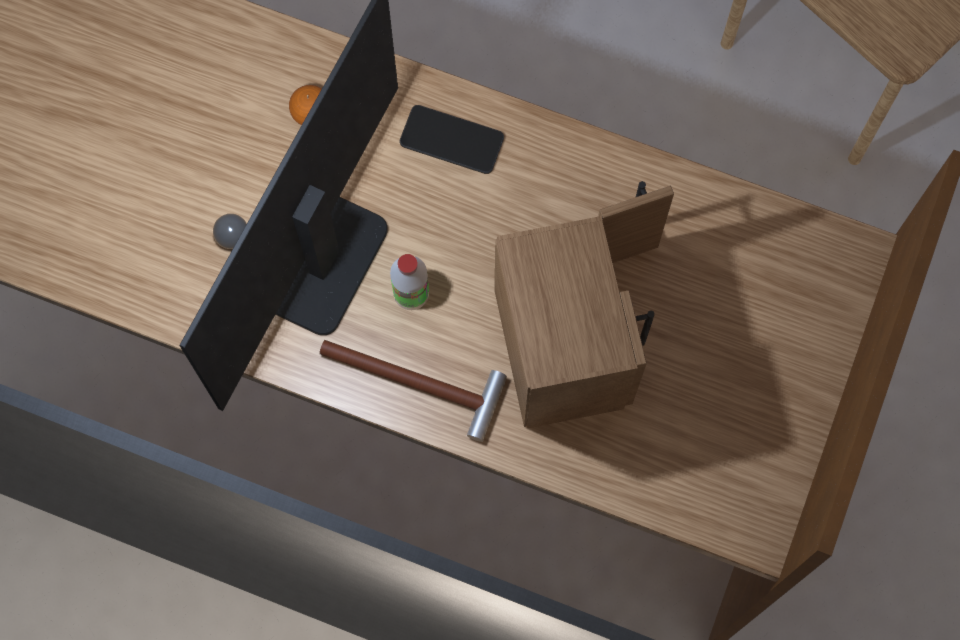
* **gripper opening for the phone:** 0.08 m
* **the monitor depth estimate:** 2.61 m
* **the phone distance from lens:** 2.91 m
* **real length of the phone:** 0.16 m
